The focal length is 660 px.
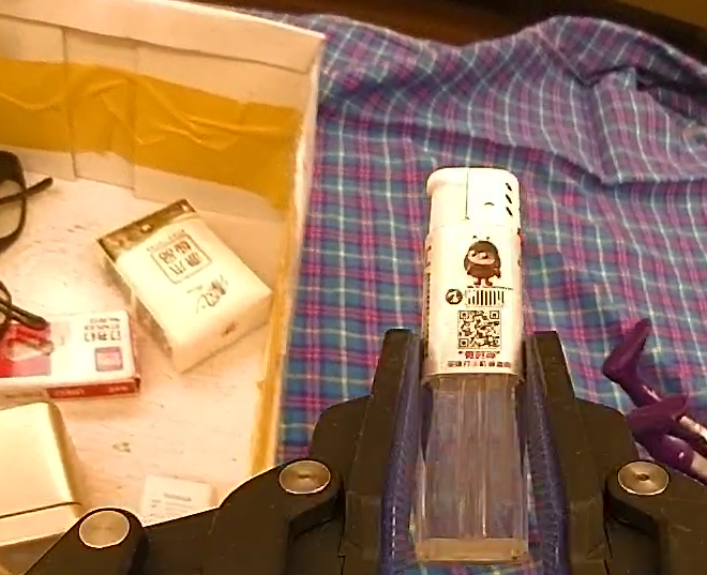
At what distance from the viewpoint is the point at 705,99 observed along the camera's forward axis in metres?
0.529

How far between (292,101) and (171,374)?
5.56 inches

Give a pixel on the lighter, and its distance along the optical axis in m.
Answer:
(472, 328), 0.120 m

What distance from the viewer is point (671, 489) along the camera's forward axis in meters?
0.076

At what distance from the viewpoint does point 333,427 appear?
0.330ft

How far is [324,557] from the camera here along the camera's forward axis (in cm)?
7.8

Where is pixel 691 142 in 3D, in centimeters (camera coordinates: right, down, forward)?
(28.4, -11.7, 49.7)

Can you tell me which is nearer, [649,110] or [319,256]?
[319,256]

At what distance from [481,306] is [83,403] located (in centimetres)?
21.8

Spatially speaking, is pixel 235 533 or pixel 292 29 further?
pixel 292 29

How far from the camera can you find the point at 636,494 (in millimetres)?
76

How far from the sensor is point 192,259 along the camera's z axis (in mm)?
307

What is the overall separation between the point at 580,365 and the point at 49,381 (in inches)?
10.49

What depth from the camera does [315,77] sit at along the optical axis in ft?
0.872

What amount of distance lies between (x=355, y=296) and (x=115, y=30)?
18.1 cm

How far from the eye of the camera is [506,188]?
5.27 inches

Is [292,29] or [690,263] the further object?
[690,263]

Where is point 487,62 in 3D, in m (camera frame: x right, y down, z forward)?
(0.101, -0.172, 0.478)
